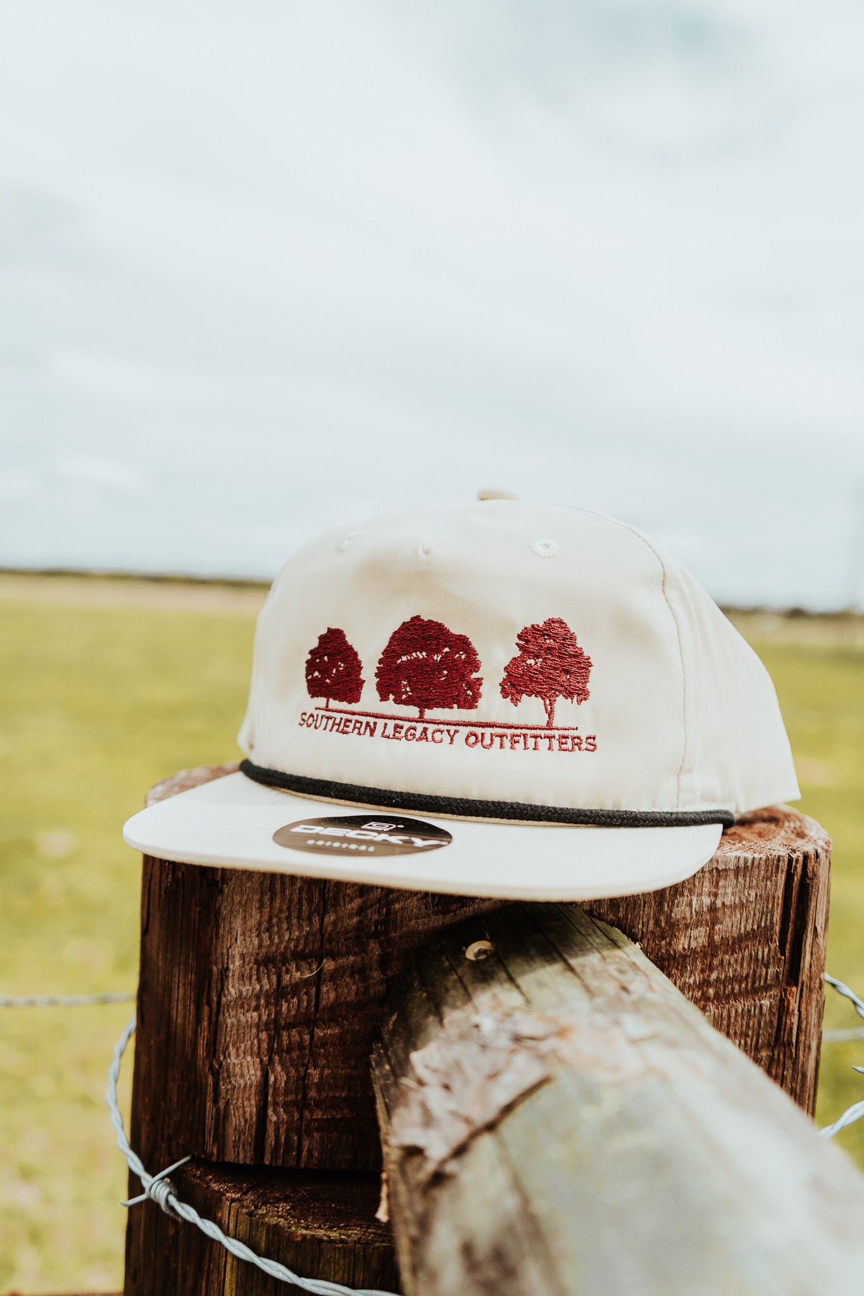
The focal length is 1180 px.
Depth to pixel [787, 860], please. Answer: I'd estimate 39.5 centimetres.
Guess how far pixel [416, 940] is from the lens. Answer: Roughly 36.6 centimetres.
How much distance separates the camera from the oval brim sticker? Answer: Estimated at 36.3 centimetres.
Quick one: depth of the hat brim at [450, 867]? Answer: 33.8 centimetres, roughly.
